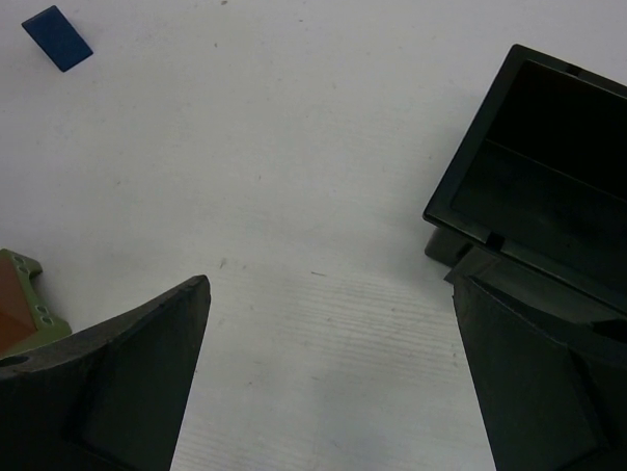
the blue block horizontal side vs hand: left
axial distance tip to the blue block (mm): 242
